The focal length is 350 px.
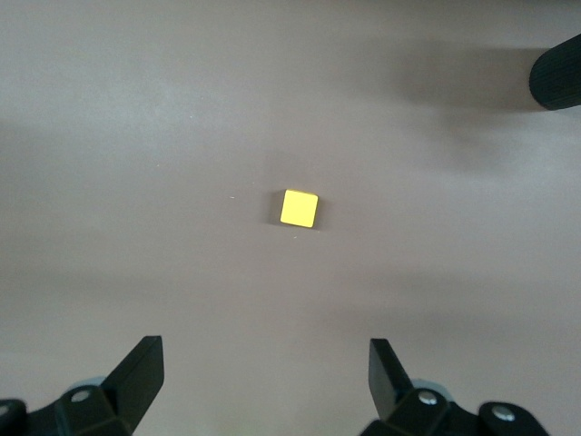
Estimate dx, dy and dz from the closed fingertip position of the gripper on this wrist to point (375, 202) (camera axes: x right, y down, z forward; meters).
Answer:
(0.147, -0.088, 0.414)

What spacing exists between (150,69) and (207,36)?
0.342 ft

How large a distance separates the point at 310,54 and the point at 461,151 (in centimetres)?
28.9

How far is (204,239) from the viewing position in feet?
1.922

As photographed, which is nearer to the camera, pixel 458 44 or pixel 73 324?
pixel 458 44

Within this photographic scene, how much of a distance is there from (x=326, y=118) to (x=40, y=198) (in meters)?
0.489

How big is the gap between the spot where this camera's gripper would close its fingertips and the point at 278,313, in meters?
0.450

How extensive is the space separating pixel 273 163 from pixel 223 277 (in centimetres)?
20.9

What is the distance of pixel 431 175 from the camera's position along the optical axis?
0.572 m

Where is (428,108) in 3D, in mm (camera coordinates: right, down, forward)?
(216, -177, 558)

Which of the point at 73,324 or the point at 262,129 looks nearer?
the point at 262,129

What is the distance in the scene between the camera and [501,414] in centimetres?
9.4

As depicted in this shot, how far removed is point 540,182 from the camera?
0.573 metres

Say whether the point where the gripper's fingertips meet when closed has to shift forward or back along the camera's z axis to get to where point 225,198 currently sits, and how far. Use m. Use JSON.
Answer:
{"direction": "forward", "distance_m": 0.414}

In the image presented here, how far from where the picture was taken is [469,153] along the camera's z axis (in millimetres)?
567

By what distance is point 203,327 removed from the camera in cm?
60.5

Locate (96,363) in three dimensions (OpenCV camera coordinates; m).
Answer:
(-0.346, 0.255, 0.615)

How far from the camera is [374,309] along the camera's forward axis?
1.970ft

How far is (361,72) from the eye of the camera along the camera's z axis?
55.2cm

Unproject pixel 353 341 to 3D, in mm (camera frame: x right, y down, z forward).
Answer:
(106, 213, 608)

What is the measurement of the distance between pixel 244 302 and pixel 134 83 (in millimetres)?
399

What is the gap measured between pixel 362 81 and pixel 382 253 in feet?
0.922

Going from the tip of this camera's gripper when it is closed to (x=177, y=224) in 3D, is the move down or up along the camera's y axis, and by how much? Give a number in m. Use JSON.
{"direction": "up", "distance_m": 0.051}

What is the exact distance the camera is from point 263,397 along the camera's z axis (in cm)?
62.2
